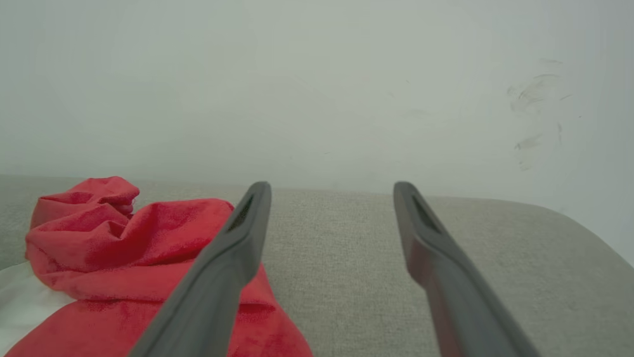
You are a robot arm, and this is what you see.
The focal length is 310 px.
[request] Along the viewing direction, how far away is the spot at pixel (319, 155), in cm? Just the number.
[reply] 59.5
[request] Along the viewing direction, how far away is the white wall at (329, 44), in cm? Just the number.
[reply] 50.7
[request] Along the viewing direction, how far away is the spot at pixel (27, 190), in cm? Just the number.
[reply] 41.4
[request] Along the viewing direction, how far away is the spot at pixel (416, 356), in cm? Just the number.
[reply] 21.0
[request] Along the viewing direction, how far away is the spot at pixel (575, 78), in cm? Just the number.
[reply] 49.1
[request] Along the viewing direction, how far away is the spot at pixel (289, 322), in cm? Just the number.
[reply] 18.6
